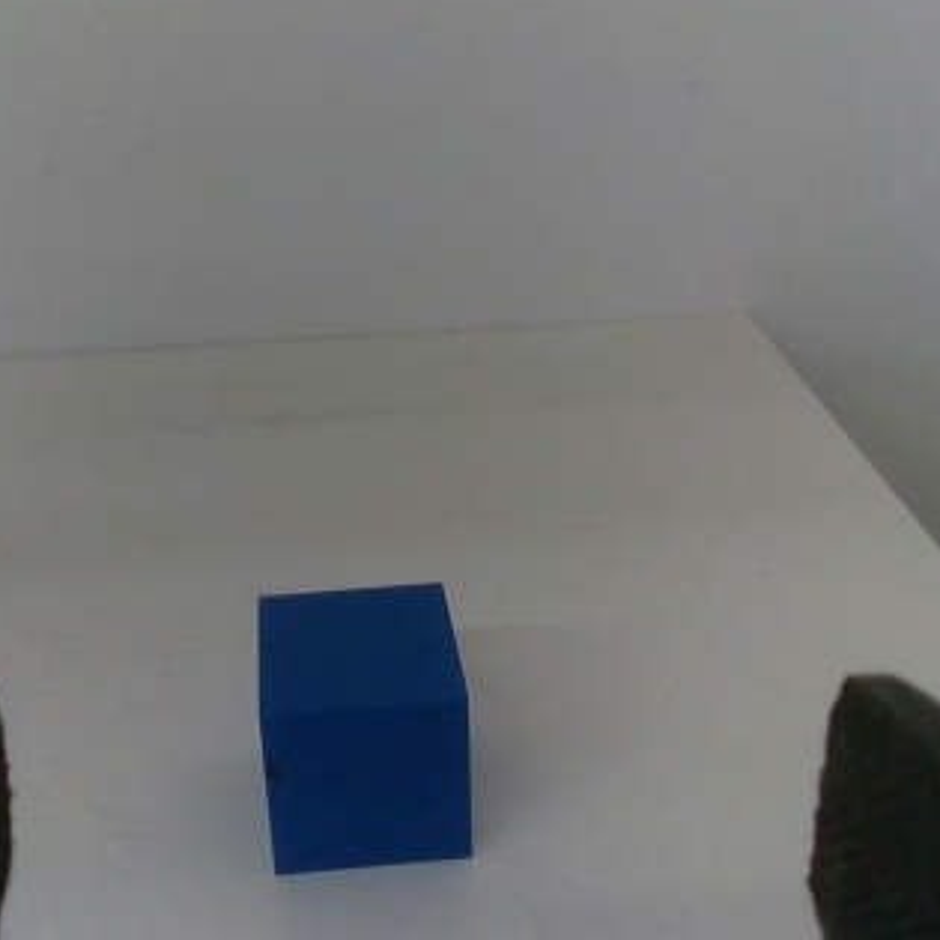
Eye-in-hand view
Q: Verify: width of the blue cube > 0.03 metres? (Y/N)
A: Y.
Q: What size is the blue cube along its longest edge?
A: 0.069 metres.
